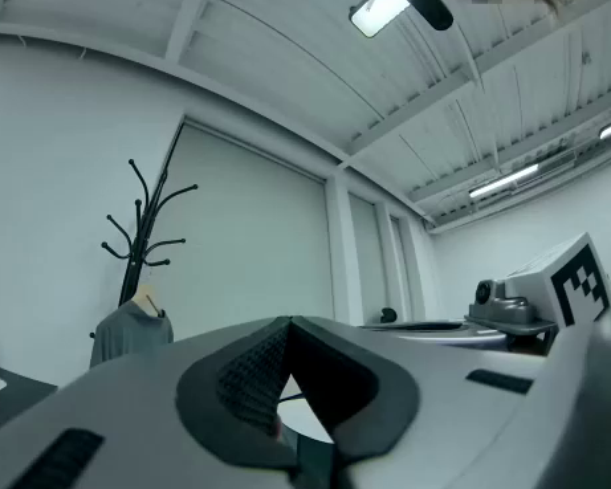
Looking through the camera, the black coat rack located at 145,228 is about 62 cm away.
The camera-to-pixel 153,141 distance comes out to 94 cm.
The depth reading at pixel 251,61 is 114 cm.
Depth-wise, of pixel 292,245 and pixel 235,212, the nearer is pixel 235,212.
